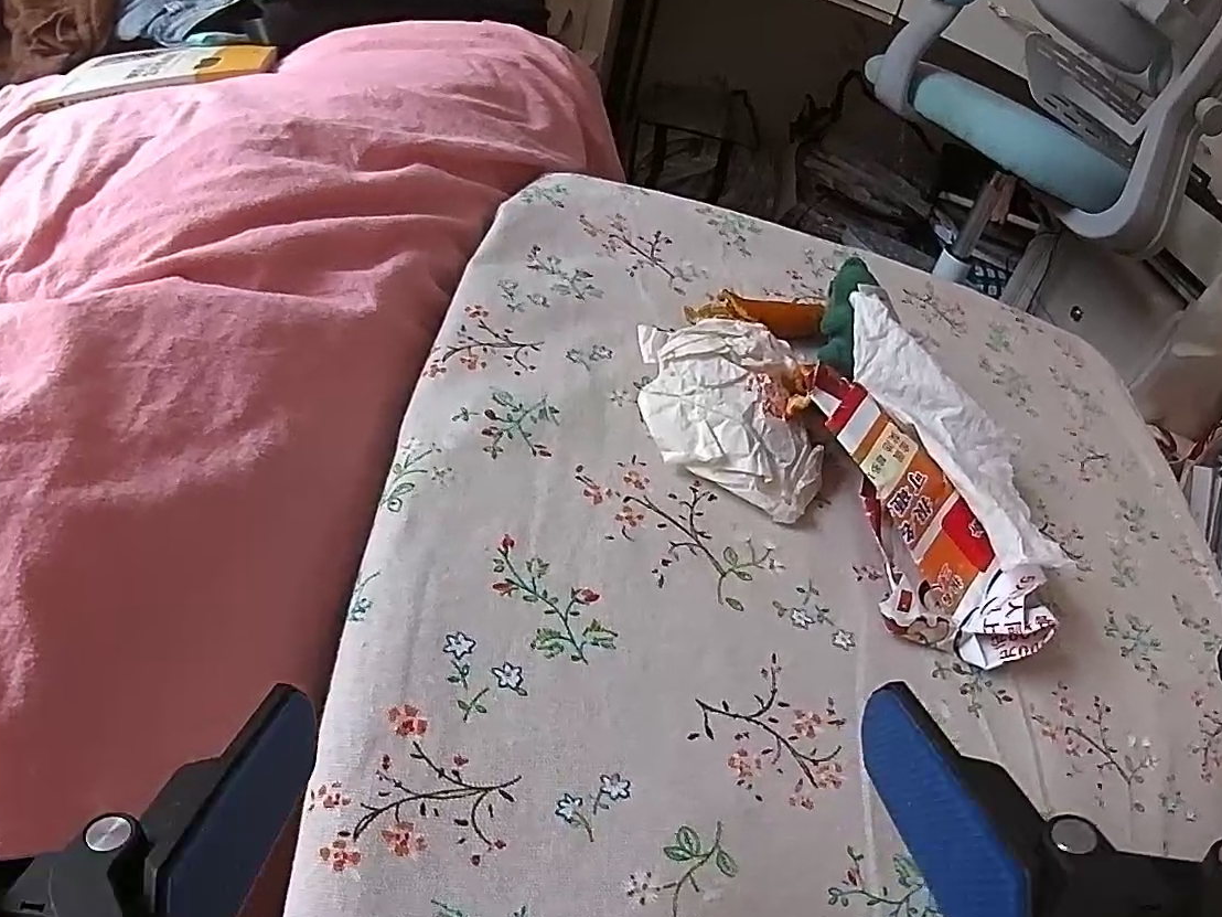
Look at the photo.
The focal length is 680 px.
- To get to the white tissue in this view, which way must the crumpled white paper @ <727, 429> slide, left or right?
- Right
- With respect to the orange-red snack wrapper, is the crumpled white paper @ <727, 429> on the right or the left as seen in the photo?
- Left
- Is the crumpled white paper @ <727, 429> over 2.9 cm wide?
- Yes
